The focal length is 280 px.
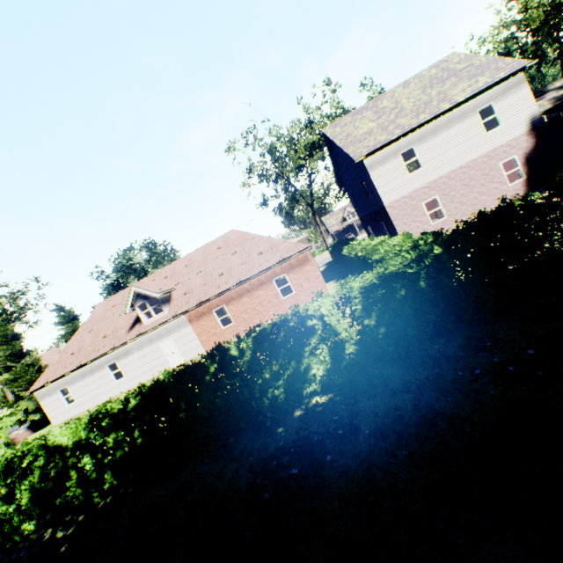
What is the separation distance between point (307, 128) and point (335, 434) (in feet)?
119

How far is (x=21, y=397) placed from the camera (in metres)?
52.0

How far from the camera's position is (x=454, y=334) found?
6.83m

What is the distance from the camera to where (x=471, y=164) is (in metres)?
17.6

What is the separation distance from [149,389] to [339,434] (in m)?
4.88

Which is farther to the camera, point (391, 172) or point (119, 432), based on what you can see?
point (391, 172)

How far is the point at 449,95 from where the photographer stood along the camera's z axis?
58.7 feet

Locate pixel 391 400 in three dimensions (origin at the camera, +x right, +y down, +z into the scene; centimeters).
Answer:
(223, 241, 569)

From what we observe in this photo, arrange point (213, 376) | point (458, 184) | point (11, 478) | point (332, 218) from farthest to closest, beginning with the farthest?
point (332, 218) → point (458, 184) → point (11, 478) → point (213, 376)

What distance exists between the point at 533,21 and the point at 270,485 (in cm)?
4018

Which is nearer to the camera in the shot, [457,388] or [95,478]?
[457,388]

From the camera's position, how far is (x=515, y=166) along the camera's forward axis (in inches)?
795

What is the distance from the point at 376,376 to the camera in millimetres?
6812

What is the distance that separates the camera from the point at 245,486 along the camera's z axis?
5.45 m

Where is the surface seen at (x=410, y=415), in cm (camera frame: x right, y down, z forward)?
(232, 241, 506)

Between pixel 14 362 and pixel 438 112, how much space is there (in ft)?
126

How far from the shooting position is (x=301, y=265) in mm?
19562

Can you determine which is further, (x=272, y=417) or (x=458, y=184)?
(x=458, y=184)

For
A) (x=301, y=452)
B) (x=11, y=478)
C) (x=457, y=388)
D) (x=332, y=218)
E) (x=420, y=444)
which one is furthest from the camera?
(x=332, y=218)

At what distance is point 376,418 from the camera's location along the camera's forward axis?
5.43 metres

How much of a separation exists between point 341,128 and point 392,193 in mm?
7312

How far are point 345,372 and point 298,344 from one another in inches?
55.4

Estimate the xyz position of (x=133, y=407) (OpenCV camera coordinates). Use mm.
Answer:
(-3669, 3125, 6969)
